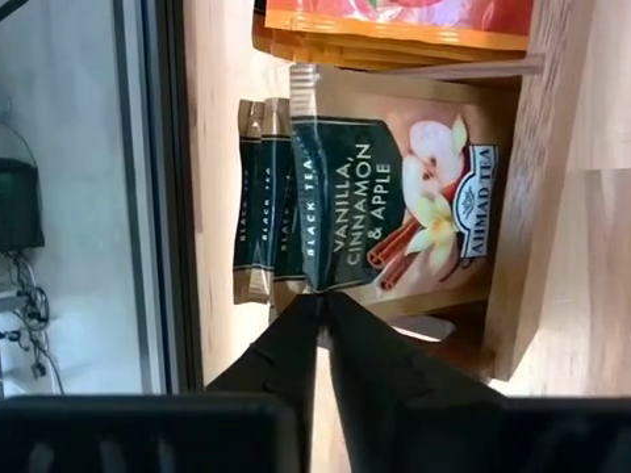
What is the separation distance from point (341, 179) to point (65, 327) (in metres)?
2.59

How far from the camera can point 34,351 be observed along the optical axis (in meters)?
2.51

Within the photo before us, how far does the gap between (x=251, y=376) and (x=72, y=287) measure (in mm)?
2432

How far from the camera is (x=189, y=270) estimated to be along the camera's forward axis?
0.26 metres

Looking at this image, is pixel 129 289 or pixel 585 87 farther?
pixel 129 289

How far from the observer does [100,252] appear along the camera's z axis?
6.353ft

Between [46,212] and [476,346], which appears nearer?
[476,346]

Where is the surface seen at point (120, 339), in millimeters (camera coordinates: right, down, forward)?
(-919, 485, 1931)

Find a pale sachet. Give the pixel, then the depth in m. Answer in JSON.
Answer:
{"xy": [400, 197], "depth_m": 0.118}

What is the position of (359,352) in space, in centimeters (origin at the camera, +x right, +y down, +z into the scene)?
(0.7, 2.0, 7.4)

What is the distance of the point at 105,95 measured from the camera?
69.76 inches

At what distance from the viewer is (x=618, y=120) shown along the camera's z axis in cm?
13.5

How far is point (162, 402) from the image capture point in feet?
0.12

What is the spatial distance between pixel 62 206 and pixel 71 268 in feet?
1.06

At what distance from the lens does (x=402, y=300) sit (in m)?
0.12

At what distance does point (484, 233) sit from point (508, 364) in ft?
0.13

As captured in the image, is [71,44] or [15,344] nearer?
[71,44]

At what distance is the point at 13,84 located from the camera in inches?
89.42
